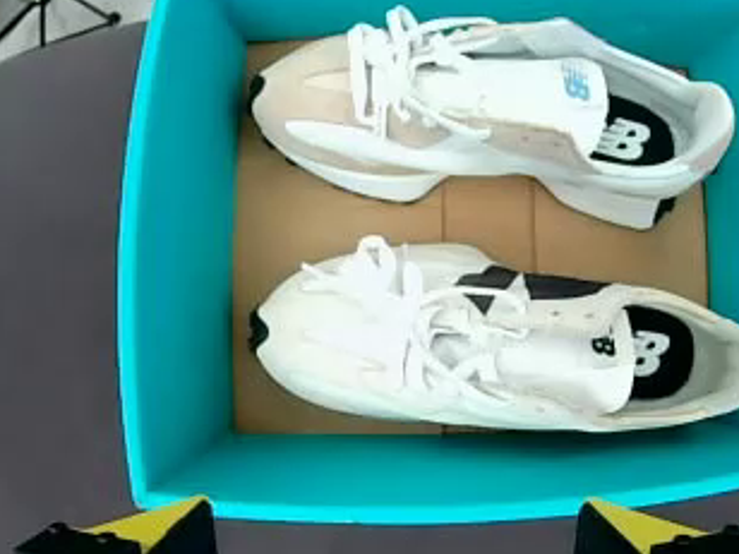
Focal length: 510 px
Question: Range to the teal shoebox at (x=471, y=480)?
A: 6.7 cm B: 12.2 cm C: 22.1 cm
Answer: C

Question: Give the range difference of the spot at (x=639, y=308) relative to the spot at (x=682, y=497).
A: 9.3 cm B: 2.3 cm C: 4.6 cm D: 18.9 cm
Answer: A

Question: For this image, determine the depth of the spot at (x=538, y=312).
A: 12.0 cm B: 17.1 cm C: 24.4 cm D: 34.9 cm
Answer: C

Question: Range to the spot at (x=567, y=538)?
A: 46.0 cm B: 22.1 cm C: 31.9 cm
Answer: C

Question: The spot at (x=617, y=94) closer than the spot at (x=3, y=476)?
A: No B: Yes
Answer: B

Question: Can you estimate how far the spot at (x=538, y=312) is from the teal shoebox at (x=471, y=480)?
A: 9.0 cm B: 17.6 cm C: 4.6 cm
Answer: A

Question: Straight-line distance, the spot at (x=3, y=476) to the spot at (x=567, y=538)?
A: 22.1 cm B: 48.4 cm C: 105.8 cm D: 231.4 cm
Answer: B

